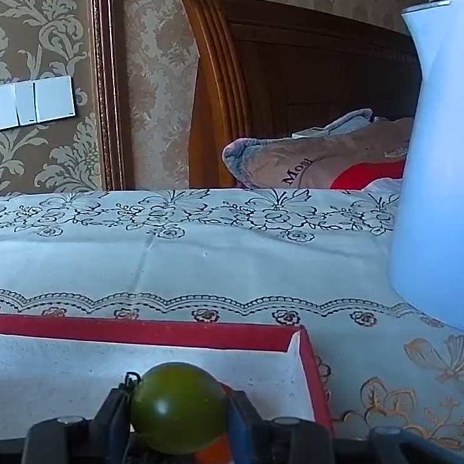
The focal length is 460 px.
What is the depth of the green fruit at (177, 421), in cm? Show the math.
Physical size ≈ 2.8 cm
Edge pixels: (177, 362), (177, 454)
Apparent size = 454 - 362 = 92 px
Distance from the camera = focal length × physical size / apparent size = 460 × 2.8 / 92 = 14.0 cm
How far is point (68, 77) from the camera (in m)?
0.878
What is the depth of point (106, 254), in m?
0.395
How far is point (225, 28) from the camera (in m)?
1.036
